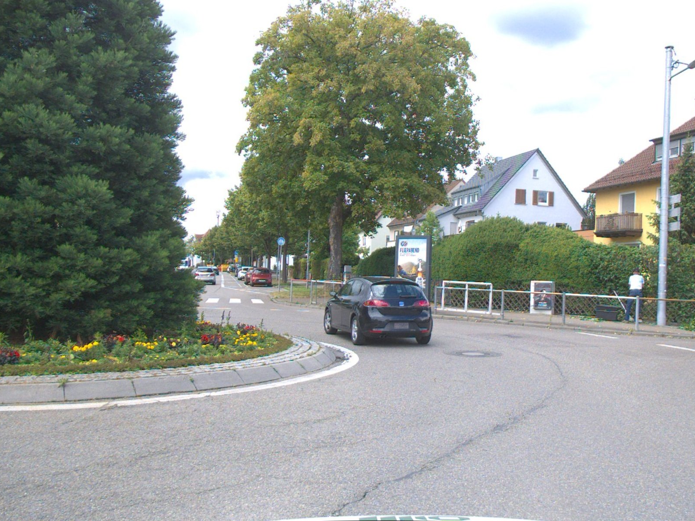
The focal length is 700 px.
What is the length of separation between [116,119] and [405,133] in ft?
96.9

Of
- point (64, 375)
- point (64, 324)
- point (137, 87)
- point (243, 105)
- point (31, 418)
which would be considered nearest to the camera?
point (31, 418)

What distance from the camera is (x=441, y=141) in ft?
119

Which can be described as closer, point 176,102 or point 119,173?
point 119,173

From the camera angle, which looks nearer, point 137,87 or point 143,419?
point 143,419

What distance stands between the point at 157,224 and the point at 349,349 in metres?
4.62

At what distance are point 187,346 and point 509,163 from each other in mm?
58959

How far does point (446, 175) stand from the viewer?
38.8m

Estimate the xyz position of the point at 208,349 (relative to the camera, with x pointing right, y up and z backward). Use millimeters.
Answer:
(-2243, -1364, -11424)

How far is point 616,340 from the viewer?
1774cm

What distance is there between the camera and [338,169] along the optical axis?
31.2m

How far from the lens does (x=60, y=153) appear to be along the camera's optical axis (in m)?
11.2

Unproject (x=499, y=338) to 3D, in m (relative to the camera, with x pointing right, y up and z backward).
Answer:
(3.74, -1.82, -17.12)

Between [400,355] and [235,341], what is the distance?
318cm

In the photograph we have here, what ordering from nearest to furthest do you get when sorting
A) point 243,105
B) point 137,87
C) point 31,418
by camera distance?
point 31,418, point 137,87, point 243,105

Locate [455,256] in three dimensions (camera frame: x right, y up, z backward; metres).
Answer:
(4.13, 0.15, -26.80)

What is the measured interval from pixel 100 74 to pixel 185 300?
3.85 metres

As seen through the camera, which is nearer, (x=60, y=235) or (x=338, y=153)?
(x=60, y=235)

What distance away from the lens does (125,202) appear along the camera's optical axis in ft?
40.0

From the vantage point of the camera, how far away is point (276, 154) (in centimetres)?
3562

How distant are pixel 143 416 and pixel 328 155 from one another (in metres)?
25.2

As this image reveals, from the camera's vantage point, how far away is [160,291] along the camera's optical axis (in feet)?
41.0

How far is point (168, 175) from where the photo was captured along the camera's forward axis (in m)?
13.8
